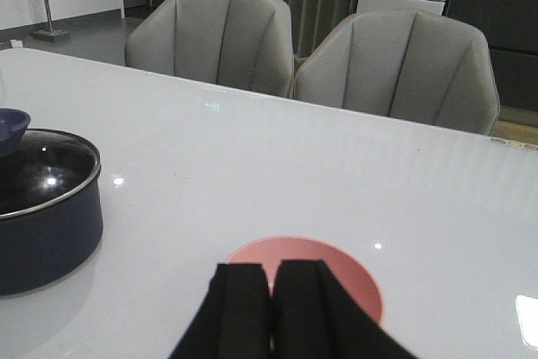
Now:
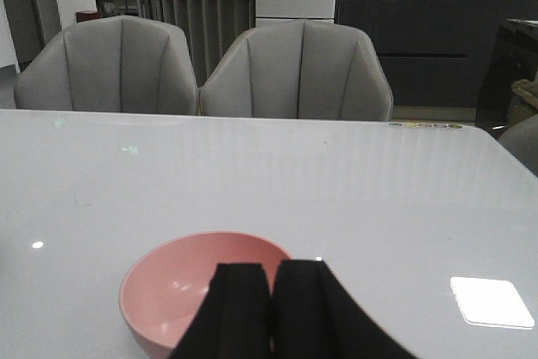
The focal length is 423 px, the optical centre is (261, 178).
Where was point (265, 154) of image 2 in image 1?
[354, 153]
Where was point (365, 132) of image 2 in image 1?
[464, 144]
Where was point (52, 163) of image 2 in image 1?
[155, 129]
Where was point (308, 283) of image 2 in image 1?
on the gripper
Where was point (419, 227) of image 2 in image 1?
[508, 265]
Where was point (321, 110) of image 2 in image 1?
[416, 108]
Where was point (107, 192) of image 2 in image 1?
[201, 168]
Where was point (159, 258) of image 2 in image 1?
[249, 252]
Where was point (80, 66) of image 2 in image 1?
[186, 30]
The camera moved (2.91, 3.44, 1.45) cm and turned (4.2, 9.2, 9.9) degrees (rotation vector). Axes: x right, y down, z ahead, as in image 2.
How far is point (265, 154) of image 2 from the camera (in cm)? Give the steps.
Match in image 1: (354, 153)
Lens distortion: small
With the camera's turn undone = (354, 153) rotated by (-4.2, -9.2, -9.9) degrees = (282, 175)
Shift in y = 175 - 154 = 21 px
Pixels from centre = 175 - 178 = -3 px
Depth = (focal length × move down - pixels from centre × move ahead) / shift = (423 × 3.44 - (-3) × 1.45) / 21 = (1455.12 - (-4.35)) / 21 = 1459.47 / 21 = 69.5 cm
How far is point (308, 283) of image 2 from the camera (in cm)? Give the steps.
Match in image 1: it moves with the camera, so can't triangulate
Depth by eye ≈ 9.9 cm
